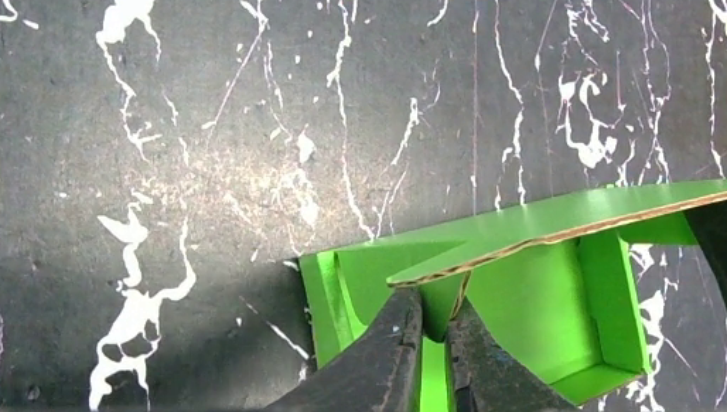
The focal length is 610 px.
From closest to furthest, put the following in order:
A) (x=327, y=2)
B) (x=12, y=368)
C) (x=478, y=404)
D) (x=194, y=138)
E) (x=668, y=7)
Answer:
(x=478, y=404)
(x=12, y=368)
(x=194, y=138)
(x=327, y=2)
(x=668, y=7)

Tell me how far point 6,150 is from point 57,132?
1.4cm

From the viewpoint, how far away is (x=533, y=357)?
238mm

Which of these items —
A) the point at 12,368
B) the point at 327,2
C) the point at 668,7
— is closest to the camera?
the point at 12,368

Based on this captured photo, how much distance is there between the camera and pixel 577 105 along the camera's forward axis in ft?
0.88

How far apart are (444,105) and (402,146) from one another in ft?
0.08

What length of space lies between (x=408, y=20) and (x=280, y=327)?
12.3cm

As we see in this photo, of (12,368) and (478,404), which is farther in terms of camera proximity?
(12,368)

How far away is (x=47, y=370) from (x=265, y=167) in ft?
0.28

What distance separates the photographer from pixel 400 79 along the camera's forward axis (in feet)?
0.77

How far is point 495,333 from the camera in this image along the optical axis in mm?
231

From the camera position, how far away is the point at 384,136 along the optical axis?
0.750 ft

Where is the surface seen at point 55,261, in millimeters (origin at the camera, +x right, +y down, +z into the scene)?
(-87, 16, 185)

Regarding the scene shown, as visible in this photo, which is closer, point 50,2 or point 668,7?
point 50,2

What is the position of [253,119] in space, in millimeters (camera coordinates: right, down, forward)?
(-35, -28, 211)

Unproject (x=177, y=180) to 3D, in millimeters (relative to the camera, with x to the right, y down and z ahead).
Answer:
(-57, -8, 200)

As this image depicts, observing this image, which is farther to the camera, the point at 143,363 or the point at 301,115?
the point at 301,115

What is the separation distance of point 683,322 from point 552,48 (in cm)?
14.9

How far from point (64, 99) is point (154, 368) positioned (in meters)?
0.08

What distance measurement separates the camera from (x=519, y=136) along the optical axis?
253 millimetres

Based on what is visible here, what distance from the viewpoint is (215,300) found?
0.659 feet

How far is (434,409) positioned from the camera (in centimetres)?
22.5

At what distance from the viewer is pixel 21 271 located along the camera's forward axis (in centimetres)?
18.2
